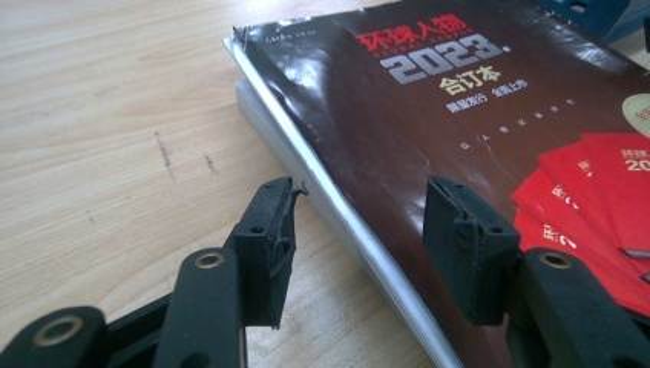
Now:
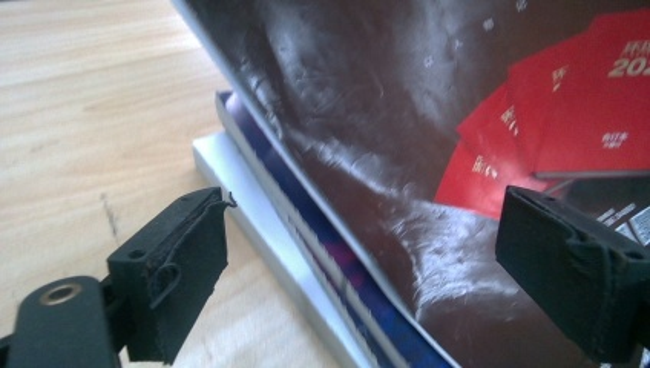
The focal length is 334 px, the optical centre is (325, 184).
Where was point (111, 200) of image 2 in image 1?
[163, 136]
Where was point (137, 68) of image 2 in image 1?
[183, 21]
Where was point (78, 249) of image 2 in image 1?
[138, 177]
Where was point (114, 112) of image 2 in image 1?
[164, 61]
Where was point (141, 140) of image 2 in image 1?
[189, 85]
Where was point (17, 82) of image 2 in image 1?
[81, 37]
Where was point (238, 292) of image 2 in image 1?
hidden
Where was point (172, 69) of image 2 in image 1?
[215, 22]
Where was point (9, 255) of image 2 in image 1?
[83, 180]
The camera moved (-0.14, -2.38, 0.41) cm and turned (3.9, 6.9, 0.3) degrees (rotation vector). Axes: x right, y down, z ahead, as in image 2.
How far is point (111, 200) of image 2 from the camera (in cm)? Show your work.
Match in image 1: (163, 136)
Lens distortion: small
Corrected for the turn = (163, 136) rotated by (-3.9, -6.9, -0.3) degrees = (111, 158)
Parallax in y = 158 - 200 = -42 px
Pixels from centre = 158 - 184 = -26 px
Depth = (focal length * move down - pixels from centre * move ahead) / parallax = (334 * (-2.38) - (-26) * 0.41) / (-42) = (-794.92 - (-10.66)) / (-42) = -784.26 / (-42) = 18.7 cm
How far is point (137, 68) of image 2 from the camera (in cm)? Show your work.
Match in image 1: (183, 21)
Lens distortion: small
Corrected for the turn = (183, 21) rotated by (-3.9, -6.9, -0.3) degrees = (137, 40)
Parallax in y = 40 - 68 = -28 px
Pixels from centre = 40 - 184 = -144 px
Depth = (focal length * move down - pixels from centre * move ahead) / parallax = (334 * (-2.38) - (-144) * 0.41) / (-28) = (-794.92 - (-59.04)) / (-28) = -735.88 / (-28) = 26.3 cm
